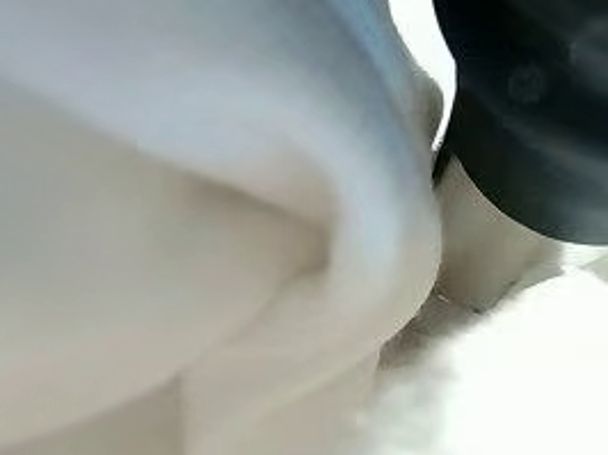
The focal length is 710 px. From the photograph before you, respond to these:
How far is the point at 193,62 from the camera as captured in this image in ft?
0.21

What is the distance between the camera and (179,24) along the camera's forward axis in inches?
2.45

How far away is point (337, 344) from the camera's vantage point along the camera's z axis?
72 millimetres

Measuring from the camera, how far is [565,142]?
0.06 meters
